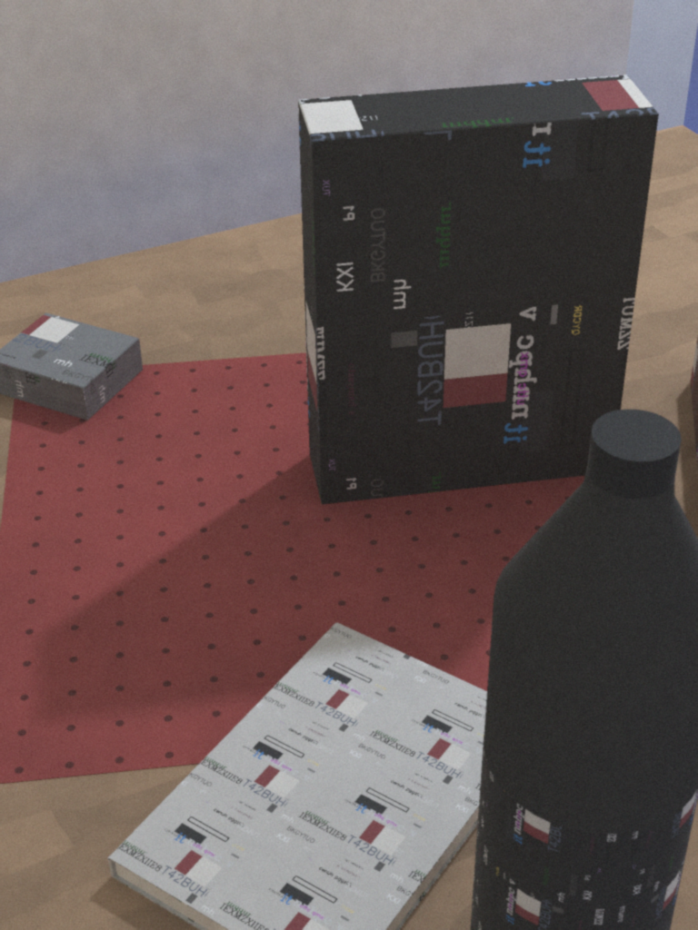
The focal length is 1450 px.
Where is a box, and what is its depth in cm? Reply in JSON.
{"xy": [468, 280], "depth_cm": 86.6}
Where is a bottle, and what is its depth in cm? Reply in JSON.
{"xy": [593, 701], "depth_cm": 50.7}
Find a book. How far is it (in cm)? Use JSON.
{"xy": [321, 799], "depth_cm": 73.9}
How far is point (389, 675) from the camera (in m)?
0.808
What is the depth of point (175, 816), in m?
0.731
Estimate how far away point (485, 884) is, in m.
0.613
